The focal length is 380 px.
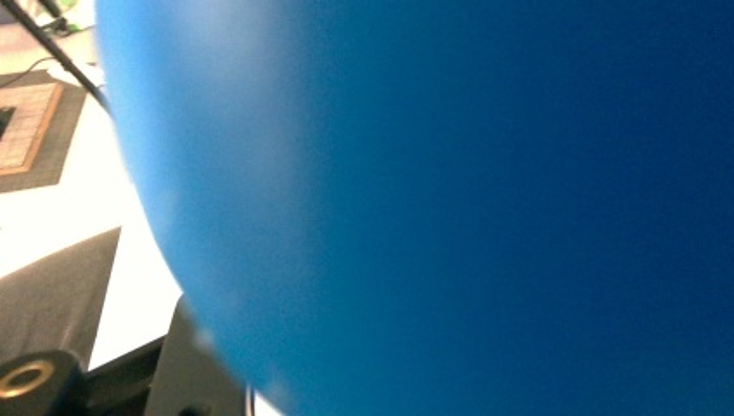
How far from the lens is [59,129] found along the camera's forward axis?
1309 mm

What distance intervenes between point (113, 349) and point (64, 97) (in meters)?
1.582

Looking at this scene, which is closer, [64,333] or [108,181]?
[64,333]

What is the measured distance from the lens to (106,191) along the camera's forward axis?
45.79 inches

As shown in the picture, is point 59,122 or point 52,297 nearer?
point 52,297

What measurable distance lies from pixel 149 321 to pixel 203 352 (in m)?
0.230

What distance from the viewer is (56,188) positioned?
3.846 feet

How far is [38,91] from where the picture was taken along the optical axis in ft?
4.554

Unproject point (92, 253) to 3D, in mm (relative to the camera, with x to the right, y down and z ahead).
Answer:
(-290, 49, 395)

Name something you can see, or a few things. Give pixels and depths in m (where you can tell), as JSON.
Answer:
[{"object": "bottle", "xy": [450, 208]}, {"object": "sheet", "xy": [59, 208], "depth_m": 1.130}]

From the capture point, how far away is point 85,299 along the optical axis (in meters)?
0.376

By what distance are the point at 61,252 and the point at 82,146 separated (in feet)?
3.635

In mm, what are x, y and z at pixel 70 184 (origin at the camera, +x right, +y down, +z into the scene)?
(-936, -72, 1179)

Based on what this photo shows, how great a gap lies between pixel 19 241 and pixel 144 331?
117.4cm

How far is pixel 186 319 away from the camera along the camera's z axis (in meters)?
0.077

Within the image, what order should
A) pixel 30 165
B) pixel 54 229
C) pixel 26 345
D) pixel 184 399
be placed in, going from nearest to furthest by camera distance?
pixel 184 399, pixel 26 345, pixel 54 229, pixel 30 165

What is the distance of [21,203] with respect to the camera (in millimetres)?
1144

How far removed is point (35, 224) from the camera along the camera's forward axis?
1.103m
